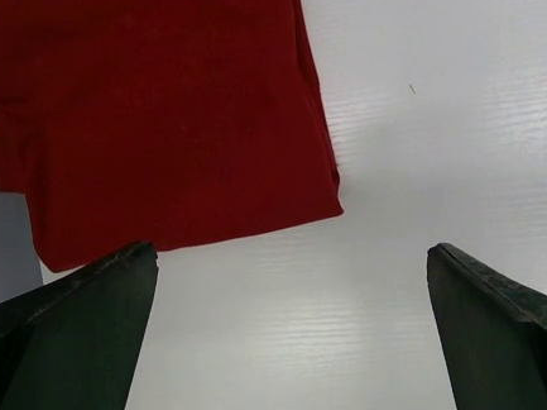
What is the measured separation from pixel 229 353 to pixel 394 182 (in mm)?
167

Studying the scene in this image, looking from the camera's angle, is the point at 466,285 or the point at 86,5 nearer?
the point at 466,285

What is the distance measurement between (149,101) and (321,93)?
0.359 feet

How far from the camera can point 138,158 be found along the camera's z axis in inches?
12.62

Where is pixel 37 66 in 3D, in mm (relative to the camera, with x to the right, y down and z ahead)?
(-149, -88, 320)

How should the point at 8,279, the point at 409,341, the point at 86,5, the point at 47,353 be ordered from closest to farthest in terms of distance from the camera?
the point at 47,353 → the point at 86,5 → the point at 409,341 → the point at 8,279

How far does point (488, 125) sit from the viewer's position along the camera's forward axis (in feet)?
1.002

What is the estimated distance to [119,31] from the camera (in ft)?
0.996

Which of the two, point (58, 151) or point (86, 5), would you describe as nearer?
point (86, 5)

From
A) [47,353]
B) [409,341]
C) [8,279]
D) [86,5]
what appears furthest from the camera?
[8,279]

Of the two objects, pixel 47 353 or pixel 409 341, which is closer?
pixel 47 353

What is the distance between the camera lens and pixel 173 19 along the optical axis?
0.300m

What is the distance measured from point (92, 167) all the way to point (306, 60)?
0.155 metres

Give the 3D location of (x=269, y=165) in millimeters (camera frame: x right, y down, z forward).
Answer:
(-2, -25, 310)

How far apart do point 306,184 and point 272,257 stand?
63 mm

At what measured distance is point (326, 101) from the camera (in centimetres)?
32.4

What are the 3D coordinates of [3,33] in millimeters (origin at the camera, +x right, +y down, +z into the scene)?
(-165, -105, 311)

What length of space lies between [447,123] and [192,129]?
0.533 feet

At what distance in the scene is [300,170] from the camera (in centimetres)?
30.8

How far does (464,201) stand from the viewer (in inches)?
12.33

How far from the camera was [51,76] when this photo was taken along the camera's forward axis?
0.321m

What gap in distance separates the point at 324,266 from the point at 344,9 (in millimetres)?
170

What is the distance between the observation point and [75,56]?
12.31 inches
